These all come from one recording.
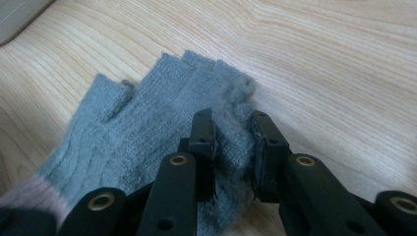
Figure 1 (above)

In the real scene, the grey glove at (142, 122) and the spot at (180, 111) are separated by 19 mm, point to point.
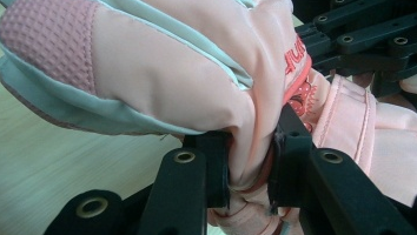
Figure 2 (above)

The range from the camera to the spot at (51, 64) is 64 mm.
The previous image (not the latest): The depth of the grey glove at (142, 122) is 102 mm.
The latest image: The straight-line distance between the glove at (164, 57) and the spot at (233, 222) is 66 mm.
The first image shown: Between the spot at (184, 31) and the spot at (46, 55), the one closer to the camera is the spot at (184, 31).
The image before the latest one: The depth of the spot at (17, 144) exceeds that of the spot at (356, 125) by 47 mm.
